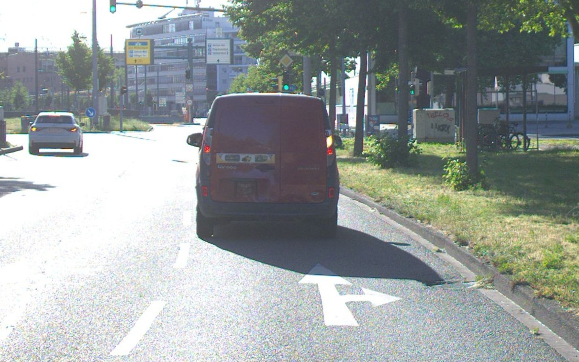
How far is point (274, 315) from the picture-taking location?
1320 centimetres

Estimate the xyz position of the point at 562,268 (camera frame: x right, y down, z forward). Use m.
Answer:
(2.45, 0.78, 14.65)

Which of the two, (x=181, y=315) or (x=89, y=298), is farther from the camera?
(x=89, y=298)

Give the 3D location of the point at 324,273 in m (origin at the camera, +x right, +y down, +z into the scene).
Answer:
(0.35, 0.93, 16.72)

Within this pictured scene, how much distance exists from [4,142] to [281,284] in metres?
42.2

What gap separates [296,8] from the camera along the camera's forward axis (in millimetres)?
48447

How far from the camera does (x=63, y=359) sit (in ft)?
35.0

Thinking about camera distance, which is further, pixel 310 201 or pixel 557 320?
pixel 310 201

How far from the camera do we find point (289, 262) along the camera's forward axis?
1784 centimetres

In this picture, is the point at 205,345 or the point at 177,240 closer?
the point at 205,345

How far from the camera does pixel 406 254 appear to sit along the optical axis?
62.6 feet

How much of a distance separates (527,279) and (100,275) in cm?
423

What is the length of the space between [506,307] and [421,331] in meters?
1.96

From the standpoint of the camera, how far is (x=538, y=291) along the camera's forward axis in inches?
545

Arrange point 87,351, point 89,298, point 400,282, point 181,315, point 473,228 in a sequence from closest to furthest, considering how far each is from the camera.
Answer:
point 87,351, point 181,315, point 89,298, point 400,282, point 473,228

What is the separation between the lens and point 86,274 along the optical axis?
16210 mm

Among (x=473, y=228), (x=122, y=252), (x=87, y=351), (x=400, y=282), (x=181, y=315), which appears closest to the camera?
(x=87, y=351)

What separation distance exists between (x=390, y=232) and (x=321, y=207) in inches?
136

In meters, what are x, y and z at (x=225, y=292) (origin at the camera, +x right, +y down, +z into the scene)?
(-0.57, 1.00, 14.86)

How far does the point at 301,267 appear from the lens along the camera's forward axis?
677 inches

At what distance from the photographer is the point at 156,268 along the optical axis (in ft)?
55.4

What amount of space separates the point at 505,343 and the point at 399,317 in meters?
1.65

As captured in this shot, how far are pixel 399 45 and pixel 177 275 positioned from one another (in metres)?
30.8
